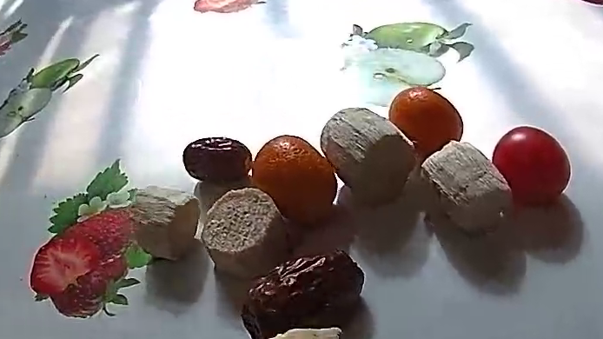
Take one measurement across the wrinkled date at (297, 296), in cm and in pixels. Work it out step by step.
Actual size ~ 4.3 cm
Edge pixels: (242, 307), (363, 284)
Size in pixels = sqrt((363 - 242)**2 + (307 - 284)**2) = 123 px
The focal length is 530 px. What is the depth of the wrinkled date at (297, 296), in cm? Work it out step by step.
Distance = focal length * actual size / size in pixels = 530 * 4.3 / 123 = 18.5 cm
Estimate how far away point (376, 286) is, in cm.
19.6
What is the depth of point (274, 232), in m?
0.20
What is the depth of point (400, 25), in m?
0.31
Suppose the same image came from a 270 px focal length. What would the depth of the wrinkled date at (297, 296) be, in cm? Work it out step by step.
Distance = focal length * actual size / size in pixels = 270 * 4.3 / 123 = 9.4 cm
